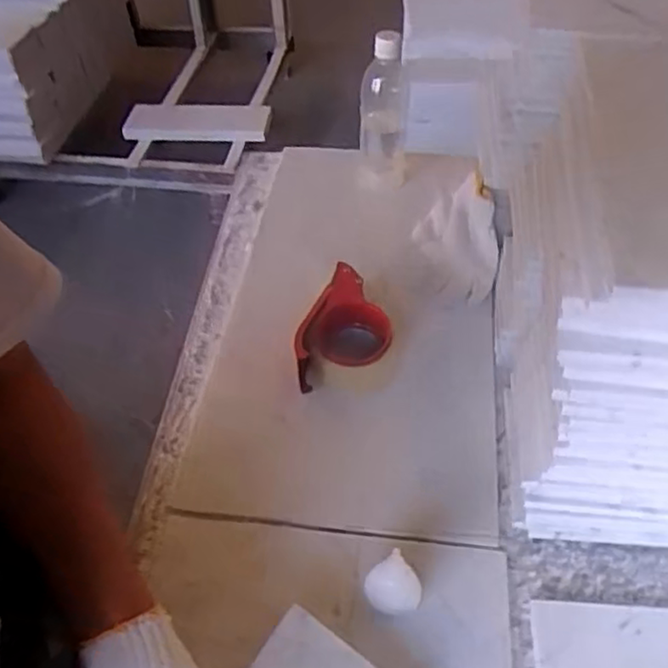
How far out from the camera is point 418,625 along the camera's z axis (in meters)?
0.54

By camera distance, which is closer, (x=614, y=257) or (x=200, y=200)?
(x=614, y=257)

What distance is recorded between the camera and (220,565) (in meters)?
0.59

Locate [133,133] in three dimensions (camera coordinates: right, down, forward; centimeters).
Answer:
(-66.1, -65.8, 221.2)

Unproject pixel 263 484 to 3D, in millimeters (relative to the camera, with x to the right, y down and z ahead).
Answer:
(-68, 144, 646)

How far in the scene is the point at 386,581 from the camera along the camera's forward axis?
51.6 cm

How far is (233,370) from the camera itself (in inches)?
29.57

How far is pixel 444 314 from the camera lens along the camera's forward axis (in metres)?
0.79

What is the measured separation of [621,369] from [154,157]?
6.392 ft

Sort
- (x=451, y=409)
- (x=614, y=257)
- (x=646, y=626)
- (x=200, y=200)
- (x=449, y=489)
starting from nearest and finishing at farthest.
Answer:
(x=614, y=257) < (x=646, y=626) < (x=449, y=489) < (x=451, y=409) < (x=200, y=200)

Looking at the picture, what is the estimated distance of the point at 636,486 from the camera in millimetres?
521

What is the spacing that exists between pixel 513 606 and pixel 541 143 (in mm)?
479

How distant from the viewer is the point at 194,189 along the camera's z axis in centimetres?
219.7

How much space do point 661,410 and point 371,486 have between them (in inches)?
11.17

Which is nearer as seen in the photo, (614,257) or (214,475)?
(614,257)

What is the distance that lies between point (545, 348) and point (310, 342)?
250 mm

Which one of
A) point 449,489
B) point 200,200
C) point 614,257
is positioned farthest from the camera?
point 200,200

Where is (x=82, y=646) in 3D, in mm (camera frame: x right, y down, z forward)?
(-161, 201, 432)

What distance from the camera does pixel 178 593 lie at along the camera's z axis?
1.853 ft

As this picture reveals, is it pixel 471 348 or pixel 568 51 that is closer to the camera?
pixel 568 51

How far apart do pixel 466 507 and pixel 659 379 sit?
0.25m

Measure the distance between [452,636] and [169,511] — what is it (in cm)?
27.6

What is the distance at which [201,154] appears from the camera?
2.23m
